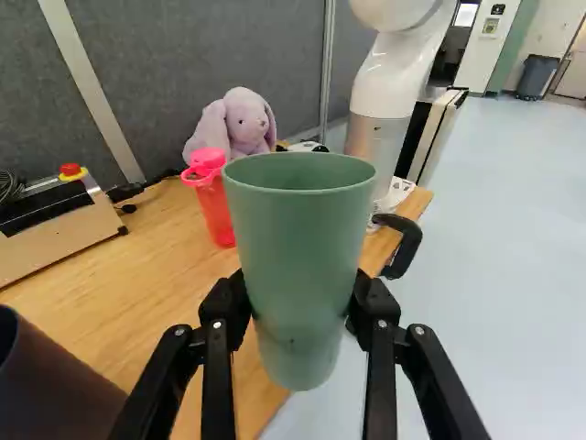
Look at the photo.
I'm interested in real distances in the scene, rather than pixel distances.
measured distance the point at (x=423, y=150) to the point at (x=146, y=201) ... 1.05 m
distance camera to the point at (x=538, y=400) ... 0.74 m
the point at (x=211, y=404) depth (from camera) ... 0.09 m
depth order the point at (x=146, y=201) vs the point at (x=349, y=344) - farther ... the point at (x=349, y=344)
